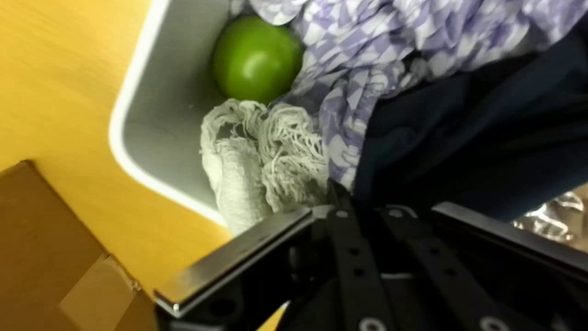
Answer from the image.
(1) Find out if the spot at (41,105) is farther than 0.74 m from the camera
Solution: No.
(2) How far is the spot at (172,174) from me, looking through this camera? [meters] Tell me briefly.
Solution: 0.174 m, roughly.
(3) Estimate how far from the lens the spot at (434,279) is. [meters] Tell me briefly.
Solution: Roughly 0.084 m.
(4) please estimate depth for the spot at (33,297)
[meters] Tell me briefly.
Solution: About 0.312 m.
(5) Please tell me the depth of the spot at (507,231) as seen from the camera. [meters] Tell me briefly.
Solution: About 0.109 m.
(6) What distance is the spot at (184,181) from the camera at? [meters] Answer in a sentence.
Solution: It's 0.173 m away.
